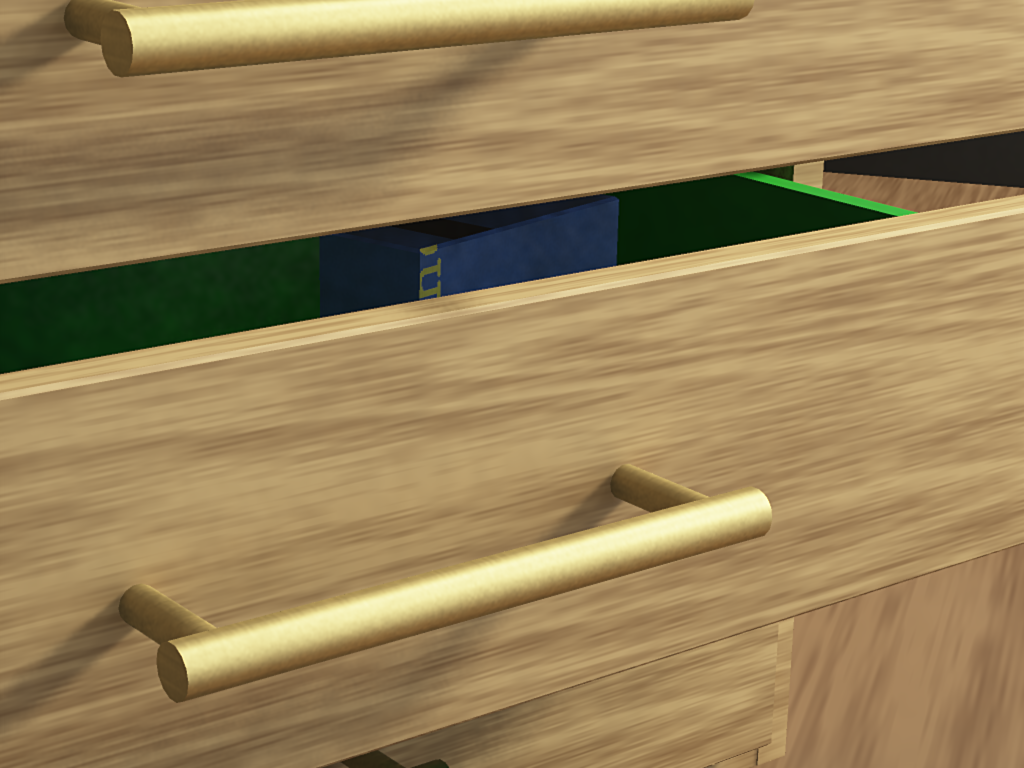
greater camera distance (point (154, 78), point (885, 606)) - Point (885, 606)
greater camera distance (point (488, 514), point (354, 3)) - Point (488, 514)
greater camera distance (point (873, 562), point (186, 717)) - Point (873, 562)
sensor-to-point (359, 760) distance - 587 millimetres
